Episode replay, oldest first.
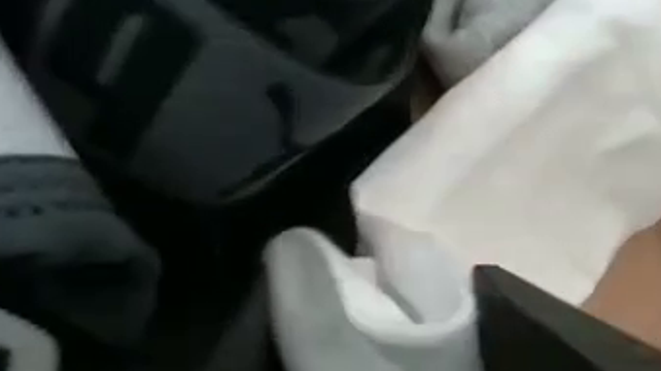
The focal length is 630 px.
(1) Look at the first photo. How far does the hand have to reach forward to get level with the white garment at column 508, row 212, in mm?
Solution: about 36 mm
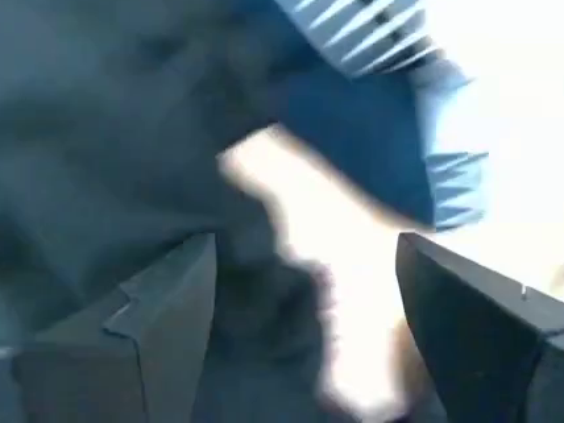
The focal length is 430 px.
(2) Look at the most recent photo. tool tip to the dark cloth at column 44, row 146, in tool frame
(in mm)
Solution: left 66 mm, up 28 mm and forward 6 mm
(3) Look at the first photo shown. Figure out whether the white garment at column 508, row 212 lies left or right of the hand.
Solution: right
